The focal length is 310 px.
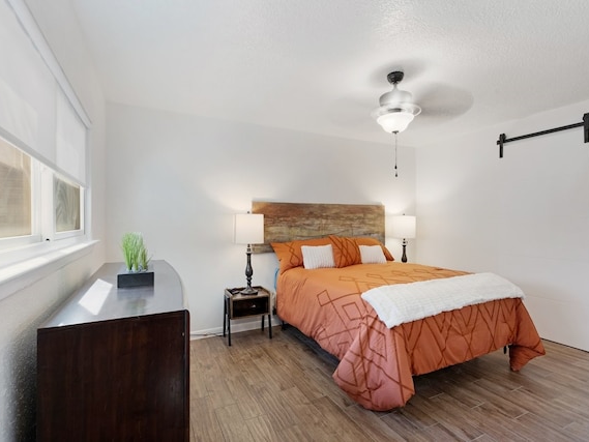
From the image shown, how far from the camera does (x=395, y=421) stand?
6.32 feet

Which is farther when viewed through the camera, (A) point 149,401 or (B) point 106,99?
(B) point 106,99

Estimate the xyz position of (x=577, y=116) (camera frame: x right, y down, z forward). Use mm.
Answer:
(2775, -1026, 2943)

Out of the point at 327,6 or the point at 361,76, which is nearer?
the point at 327,6

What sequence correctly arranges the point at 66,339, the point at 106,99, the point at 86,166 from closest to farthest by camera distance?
the point at 66,339 < the point at 86,166 < the point at 106,99

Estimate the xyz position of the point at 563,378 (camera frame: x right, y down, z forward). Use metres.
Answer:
(2.14, 1.25, 2.39)

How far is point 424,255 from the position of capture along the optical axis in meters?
4.63

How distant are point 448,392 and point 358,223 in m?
2.38

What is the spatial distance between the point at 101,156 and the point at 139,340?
232cm

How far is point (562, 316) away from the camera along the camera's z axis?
10.0 ft

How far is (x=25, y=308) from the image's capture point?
107 cm

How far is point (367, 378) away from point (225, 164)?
2584 millimetres

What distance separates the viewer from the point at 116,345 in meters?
1.02

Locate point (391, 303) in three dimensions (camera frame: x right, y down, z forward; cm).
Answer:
(65, 55, 203)

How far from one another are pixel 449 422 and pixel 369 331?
0.71 meters

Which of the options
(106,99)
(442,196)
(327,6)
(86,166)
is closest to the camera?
(327,6)

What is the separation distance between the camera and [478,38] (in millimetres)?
1912

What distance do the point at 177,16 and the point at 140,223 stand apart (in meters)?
2.01

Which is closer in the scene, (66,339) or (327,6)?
(66,339)

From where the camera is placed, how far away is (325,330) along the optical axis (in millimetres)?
2518

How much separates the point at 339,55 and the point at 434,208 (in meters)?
3.10

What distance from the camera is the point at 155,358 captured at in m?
1.05

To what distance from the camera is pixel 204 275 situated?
3.41 m
